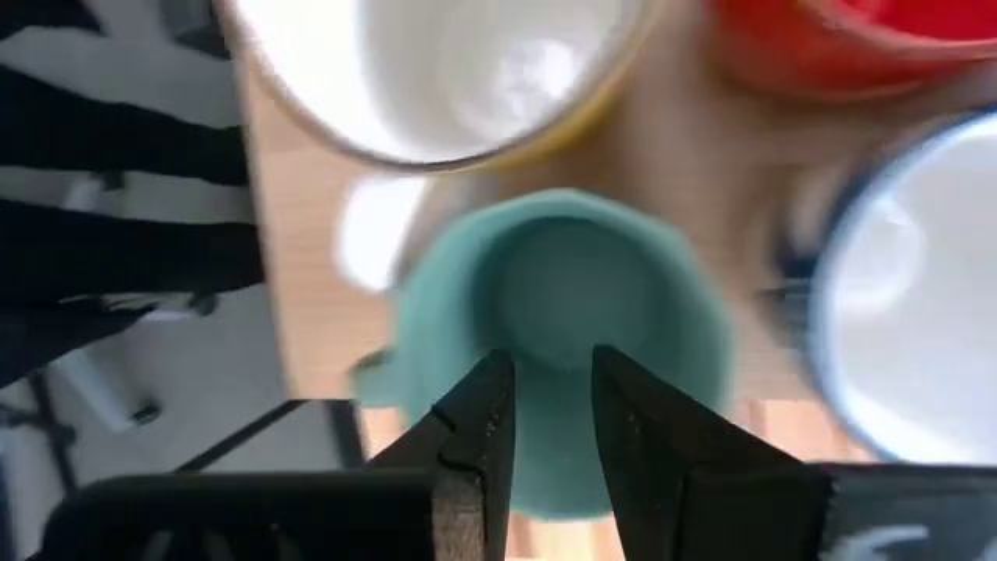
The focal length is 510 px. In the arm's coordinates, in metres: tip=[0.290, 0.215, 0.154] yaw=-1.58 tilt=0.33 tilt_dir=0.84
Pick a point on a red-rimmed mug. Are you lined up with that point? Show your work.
Red-rimmed mug: pixel (826, 49)
Spot straight below the gripper: (588, 307)
Error right in the picture ~ 0.053 m
Error up in the picture ~ 0.067 m
Picture right, in the arm's axes = (cos(yaw), sin(yaw)) = (cos(-1.58), sin(-1.58)) = (-0.009, -1.000)
Picture up, in the arm's axes = (-sin(yaw), cos(yaw)) = (1.000, -0.009)
Move = error right * picture right + error up * picture up = 0.053 * (-0.009, -1.000) + 0.067 * (1.000, -0.009) = (0.067, -0.054) m
Goal = tip + move = (0.290, 0.215) + (0.067, -0.054) = (0.357, 0.161) m
Distance to move = sqrt(0.067**2 + (-0.054)**2) = 0.086 m
Lined up (within 0.02 m)? 0.086 >= 0.02, so no
